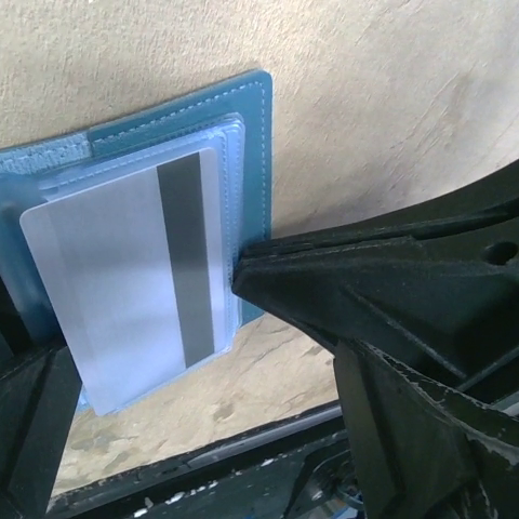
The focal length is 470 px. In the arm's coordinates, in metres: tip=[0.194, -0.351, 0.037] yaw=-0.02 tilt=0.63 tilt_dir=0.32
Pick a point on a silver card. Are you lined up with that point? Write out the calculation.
Silver card: pixel (129, 287)
Going straight down, the gripper lands at: (185, 313)
Offset right in the image ≈ -0.018 m
Offset up in the image ≈ 0.021 m
Image right, in the arm's axes = (cos(yaw), sin(yaw)) = (cos(-0.02), sin(-0.02)) = (1.000, -0.020)
Image up, in the arm's axes = (-sin(yaw), cos(yaw)) = (0.020, 1.000)
Move = offset right × image right + offset up × image up = -0.018 × (1.000, -0.020) + 0.021 × (0.020, 1.000) = (-0.018, 0.021) m
New position = tip + move = (0.194, -0.351) + (-0.018, 0.021) = (0.176, -0.330) m
Distance to move = √((-0.018)² + 0.021²) = 0.028 m
Lined up (within 0.02 m)? 0.028 ≥ 0.02, so no
